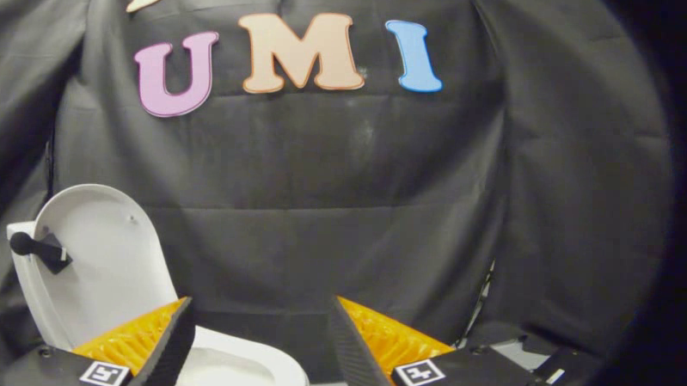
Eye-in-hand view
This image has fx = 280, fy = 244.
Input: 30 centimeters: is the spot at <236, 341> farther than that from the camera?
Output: yes
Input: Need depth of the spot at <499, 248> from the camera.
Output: ~0.940 meters
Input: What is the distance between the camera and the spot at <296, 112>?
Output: ~0.750 meters
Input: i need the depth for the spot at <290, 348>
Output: ~0.820 meters
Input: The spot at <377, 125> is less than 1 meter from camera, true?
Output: yes
